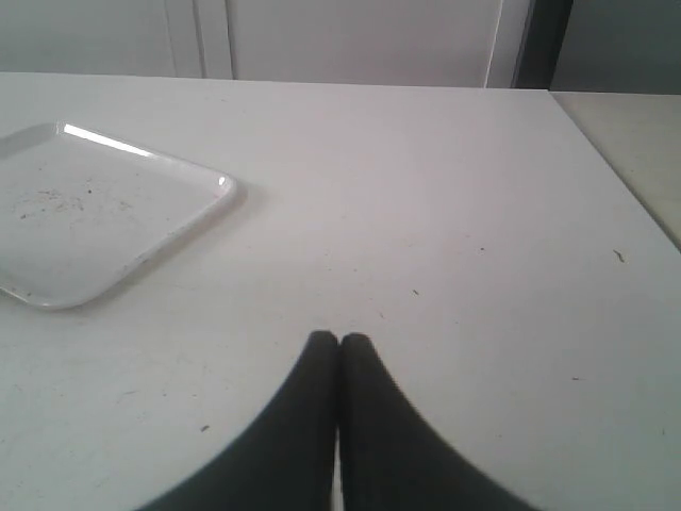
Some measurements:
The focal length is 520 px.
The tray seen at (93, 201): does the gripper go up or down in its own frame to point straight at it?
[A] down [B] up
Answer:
A
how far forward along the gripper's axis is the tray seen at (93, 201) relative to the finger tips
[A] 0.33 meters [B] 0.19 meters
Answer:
A
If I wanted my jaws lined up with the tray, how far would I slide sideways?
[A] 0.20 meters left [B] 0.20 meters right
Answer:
A
